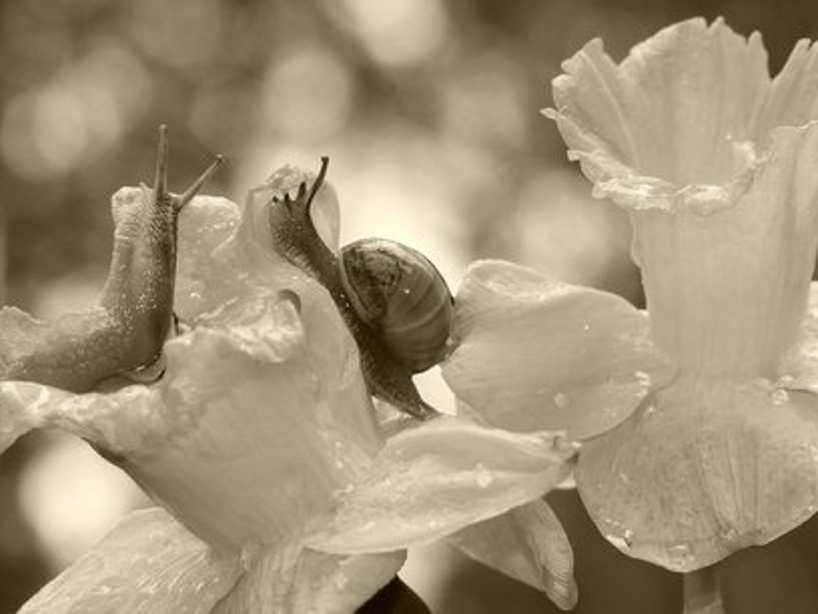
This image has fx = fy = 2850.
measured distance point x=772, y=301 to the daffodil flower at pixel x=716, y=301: 0.7 centimetres
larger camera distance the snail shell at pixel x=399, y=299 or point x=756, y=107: point x=756, y=107
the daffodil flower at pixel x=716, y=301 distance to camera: 33.2 centimetres
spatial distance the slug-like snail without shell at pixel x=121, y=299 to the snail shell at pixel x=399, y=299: 3.0 centimetres
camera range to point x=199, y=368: 29.6 centimetres
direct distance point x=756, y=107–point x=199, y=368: 9.6 centimetres
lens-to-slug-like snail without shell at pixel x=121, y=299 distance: 30.5 centimetres
